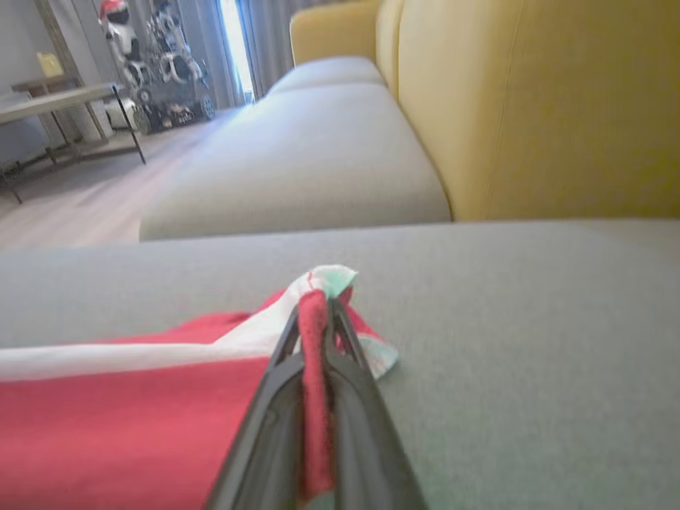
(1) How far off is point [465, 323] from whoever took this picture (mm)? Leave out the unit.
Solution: 253
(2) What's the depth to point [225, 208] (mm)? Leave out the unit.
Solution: 594
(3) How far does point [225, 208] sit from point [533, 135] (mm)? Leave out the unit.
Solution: 464
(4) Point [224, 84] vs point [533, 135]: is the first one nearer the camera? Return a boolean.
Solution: false
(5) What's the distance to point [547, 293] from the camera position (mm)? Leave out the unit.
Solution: 278
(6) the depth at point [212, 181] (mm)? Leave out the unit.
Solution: 649
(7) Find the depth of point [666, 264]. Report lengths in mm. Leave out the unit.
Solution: 306
